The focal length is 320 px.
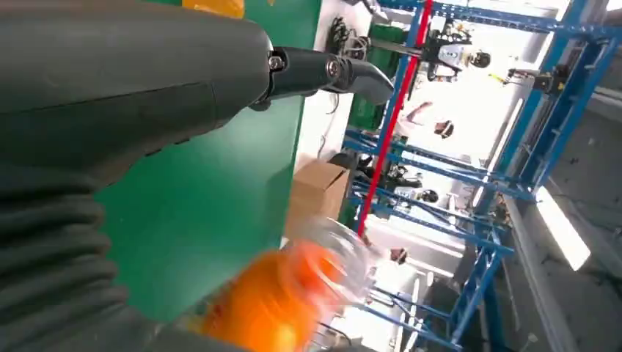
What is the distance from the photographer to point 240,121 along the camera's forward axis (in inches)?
23.30

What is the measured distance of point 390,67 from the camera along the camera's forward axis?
2.296 metres

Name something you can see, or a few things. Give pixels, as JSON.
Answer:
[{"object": "blurred orange bottle", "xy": [272, 301]}]

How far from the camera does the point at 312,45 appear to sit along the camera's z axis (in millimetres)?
790
